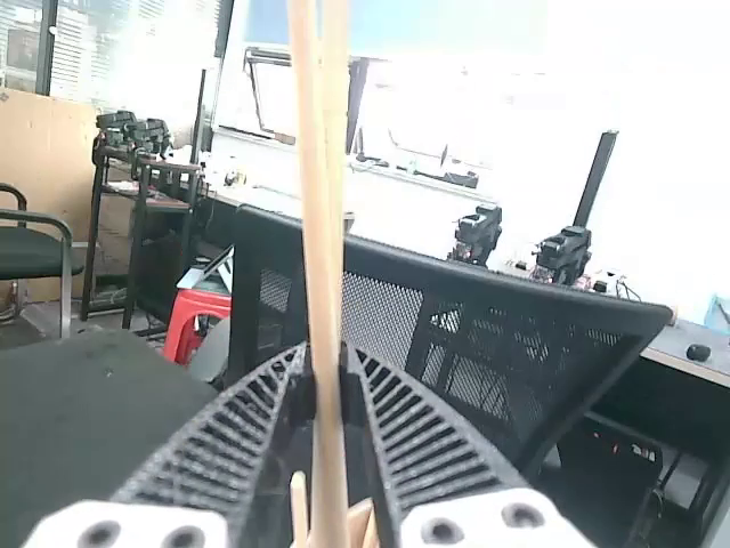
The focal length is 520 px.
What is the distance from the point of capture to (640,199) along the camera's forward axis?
5.974ft

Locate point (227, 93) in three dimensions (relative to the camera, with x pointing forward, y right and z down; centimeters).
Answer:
(279.6, -70.2, -94.0)

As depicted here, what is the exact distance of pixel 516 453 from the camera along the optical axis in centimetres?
62.9

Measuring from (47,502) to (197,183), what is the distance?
6.262 feet

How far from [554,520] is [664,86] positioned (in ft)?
6.809

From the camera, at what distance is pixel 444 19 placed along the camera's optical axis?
2.144 meters

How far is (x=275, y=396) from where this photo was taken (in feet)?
0.346

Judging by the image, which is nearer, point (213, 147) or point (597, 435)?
point (597, 435)

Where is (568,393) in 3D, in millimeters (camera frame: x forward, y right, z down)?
(574, 233, 139)

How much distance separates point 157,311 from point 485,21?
1.851m

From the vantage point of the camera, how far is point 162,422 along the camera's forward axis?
52.9 centimetres

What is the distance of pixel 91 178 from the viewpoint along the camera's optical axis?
7.269 ft

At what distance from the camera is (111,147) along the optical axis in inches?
78.66

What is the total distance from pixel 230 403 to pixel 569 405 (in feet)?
1.864

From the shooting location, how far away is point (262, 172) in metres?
2.686

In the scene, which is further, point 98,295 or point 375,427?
point 98,295

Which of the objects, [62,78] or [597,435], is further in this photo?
[62,78]

